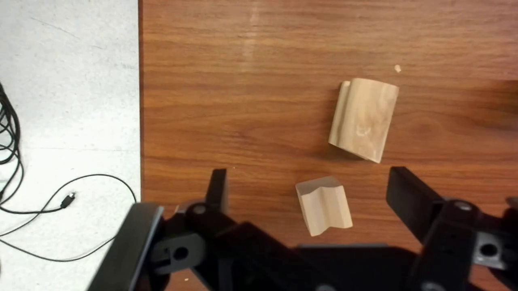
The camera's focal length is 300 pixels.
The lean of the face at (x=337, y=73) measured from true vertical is 90°.
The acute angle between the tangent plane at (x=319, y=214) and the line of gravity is 69°.
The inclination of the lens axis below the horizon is 82°.
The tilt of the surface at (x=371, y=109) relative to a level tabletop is 6°.
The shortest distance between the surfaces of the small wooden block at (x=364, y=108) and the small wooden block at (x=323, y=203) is 2.2 cm.
